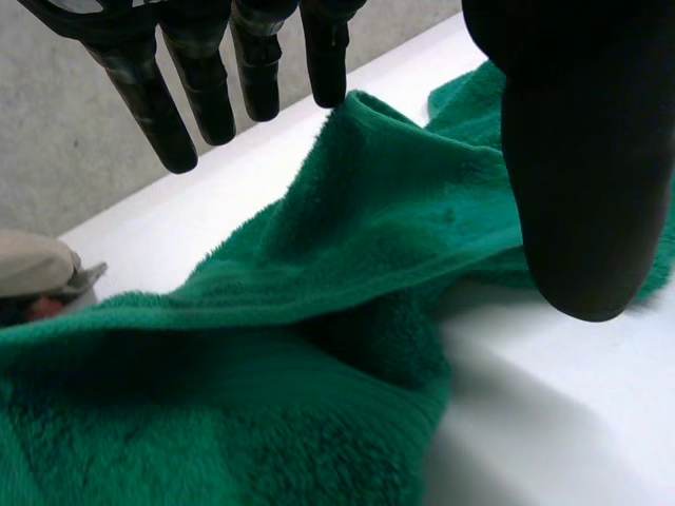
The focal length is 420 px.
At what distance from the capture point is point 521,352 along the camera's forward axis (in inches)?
8.28

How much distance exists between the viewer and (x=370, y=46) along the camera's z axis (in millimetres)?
784

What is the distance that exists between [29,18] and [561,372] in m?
0.709

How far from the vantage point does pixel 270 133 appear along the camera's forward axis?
612 mm

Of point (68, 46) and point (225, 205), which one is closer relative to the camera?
point (225, 205)

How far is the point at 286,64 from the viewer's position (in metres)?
0.715

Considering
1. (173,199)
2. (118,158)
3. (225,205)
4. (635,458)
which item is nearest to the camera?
(635,458)

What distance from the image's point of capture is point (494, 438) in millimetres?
183

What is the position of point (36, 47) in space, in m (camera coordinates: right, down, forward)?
(-0.401, -0.277, 0.545)

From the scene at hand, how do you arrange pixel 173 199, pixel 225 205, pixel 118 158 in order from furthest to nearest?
pixel 118 158
pixel 173 199
pixel 225 205

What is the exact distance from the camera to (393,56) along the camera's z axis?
0.739m

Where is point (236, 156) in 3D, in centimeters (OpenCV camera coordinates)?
(-14.2, -14.0, 57.8)

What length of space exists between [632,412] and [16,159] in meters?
0.722

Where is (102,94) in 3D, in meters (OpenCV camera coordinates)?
(-0.342, -0.235, 0.595)

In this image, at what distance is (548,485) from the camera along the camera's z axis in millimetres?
163

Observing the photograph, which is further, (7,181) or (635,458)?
(7,181)

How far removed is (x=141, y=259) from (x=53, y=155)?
0.322 meters

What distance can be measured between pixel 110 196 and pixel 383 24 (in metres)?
0.580

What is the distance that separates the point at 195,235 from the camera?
1.303ft

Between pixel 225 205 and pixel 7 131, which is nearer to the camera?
pixel 225 205

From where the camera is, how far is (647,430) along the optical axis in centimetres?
16.8

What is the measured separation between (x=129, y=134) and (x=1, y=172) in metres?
0.172

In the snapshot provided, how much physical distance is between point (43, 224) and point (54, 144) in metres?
0.117
